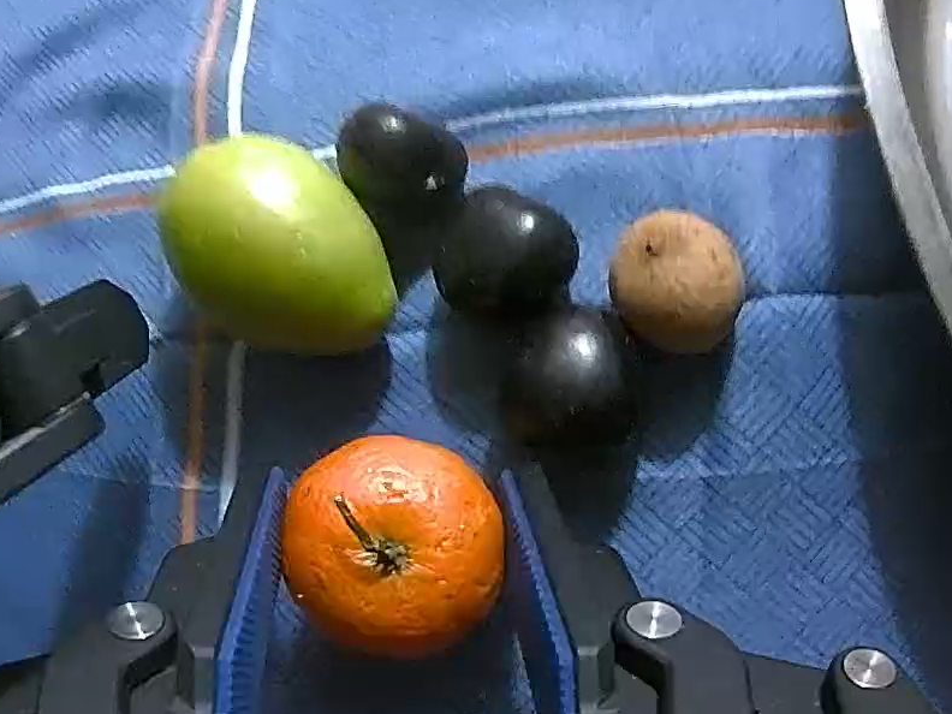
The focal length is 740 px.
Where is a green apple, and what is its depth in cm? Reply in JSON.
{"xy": [263, 234], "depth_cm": 13.2}
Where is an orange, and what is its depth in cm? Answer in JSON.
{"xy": [390, 528], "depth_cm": 10.6}
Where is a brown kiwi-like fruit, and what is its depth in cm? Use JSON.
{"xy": [677, 284], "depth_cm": 11.9}
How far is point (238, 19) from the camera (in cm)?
18.7
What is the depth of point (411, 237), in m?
0.152
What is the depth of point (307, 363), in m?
0.157
